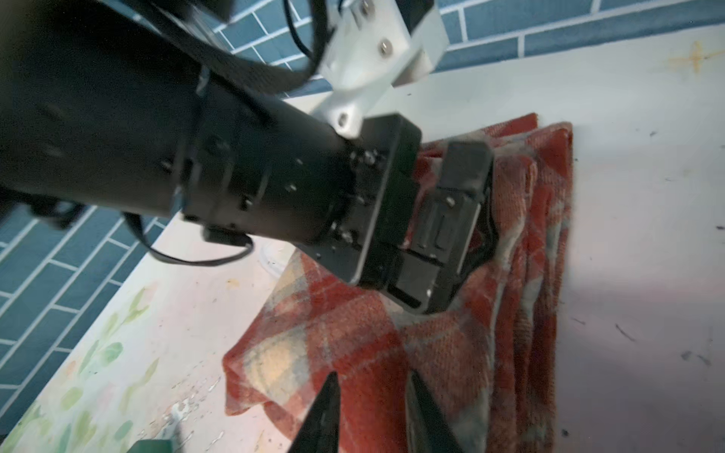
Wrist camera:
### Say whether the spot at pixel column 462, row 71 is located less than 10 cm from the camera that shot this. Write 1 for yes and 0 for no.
0

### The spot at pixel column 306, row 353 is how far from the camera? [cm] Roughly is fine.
17 cm

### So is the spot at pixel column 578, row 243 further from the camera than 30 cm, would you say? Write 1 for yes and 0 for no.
0

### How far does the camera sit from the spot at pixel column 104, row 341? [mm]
388 mm

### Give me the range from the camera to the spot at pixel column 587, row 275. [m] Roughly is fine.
0.16 m

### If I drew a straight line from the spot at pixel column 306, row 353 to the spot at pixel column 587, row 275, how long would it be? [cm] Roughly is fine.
18 cm

